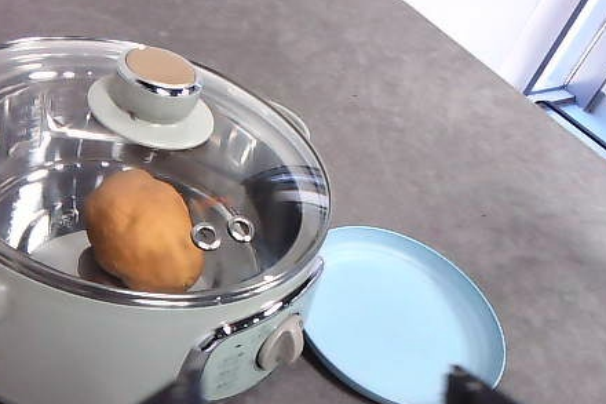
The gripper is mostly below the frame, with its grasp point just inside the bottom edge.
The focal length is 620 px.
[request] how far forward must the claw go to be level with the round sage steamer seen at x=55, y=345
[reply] Around 0.164 m to go.
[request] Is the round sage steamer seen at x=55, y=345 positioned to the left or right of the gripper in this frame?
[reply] My answer: left.
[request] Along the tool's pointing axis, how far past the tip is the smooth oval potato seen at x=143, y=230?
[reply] 0.249 m in the pointing direction.
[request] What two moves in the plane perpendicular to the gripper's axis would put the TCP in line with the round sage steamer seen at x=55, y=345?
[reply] The in-plane displacement from the gripper axis to the round sage steamer seen at x=55, y=345 amounts to 0.135 m to the left and 0.077 m down.
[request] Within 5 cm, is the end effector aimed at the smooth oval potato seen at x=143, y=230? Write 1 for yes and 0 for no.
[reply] 0
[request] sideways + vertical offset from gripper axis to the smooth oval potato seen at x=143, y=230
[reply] Shift 0.111 m to the left and 0.044 m down.
